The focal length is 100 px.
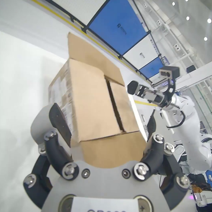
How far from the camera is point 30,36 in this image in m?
1.075

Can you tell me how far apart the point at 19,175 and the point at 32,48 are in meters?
0.441

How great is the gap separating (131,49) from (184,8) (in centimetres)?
438.5

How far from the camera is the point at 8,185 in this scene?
19.2cm

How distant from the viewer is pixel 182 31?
4.861 meters

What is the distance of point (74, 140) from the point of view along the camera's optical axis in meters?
0.206

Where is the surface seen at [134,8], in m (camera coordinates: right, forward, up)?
(0.613, 1.932, 2.104)

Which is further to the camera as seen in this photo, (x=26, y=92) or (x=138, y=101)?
(x=138, y=101)

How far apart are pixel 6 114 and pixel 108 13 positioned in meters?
2.555

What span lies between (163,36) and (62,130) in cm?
696.8

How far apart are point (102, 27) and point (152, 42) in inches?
66.73

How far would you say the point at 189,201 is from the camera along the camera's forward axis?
104.44 inches

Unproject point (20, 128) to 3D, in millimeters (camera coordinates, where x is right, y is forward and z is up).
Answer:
(-237, 253, -62)

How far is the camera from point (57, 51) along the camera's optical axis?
4.283ft

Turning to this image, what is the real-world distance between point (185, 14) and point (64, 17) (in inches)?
239.86

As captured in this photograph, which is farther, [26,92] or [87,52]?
[87,52]

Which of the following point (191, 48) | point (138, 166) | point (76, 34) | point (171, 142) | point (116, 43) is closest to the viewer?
point (138, 166)

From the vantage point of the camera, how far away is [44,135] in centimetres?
7.6

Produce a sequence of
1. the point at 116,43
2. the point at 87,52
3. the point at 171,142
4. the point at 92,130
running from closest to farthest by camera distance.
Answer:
the point at 171,142 → the point at 92,130 → the point at 87,52 → the point at 116,43

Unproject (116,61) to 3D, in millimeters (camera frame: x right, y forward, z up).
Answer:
(344, 2930, 1362)

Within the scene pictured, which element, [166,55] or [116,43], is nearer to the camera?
[116,43]

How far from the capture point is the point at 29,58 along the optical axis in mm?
348

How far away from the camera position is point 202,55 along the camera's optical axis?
446.3cm
